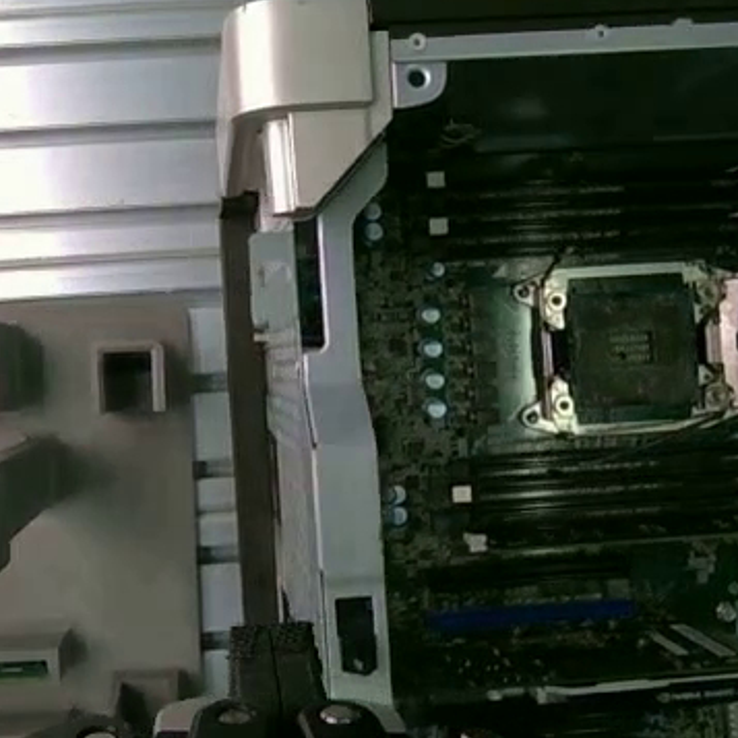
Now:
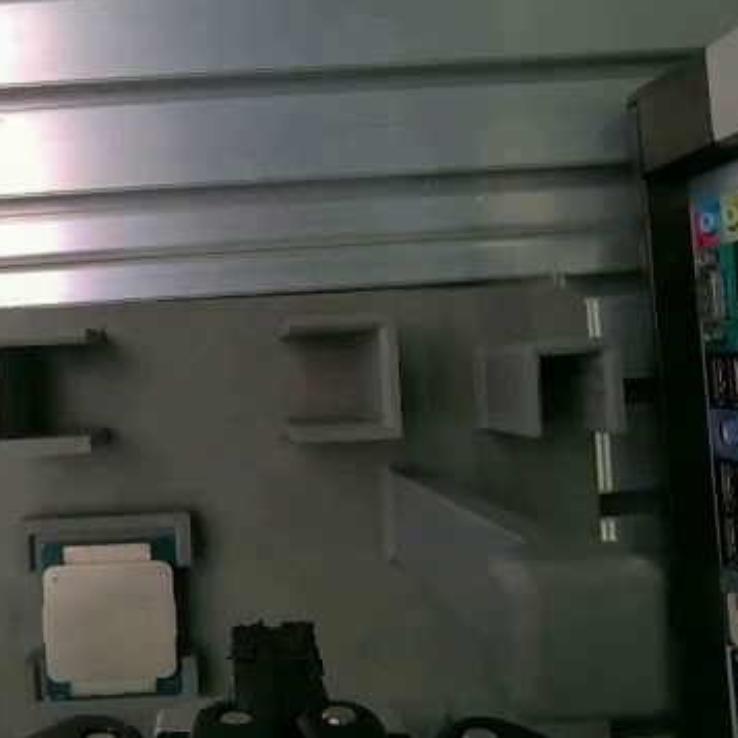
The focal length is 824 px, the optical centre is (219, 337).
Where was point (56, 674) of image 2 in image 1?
out of view
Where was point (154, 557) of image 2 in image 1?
out of view
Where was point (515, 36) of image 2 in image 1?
[142, 107]
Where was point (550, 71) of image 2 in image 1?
[170, 135]
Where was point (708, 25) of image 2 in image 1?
hidden
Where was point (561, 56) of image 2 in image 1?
[178, 123]
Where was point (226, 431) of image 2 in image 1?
out of view
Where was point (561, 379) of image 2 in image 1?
[148, 373]
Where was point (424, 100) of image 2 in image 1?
[70, 157]
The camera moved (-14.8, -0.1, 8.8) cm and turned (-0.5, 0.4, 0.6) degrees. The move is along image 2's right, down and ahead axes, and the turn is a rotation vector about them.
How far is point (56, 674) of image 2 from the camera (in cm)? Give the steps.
Match in image 1: out of view, so can't triangulate
Depth by eye ≈ 26.6 cm
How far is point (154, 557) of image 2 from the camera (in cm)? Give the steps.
Match in image 1: out of view, so can't triangulate
Depth by eye ≈ 27.2 cm
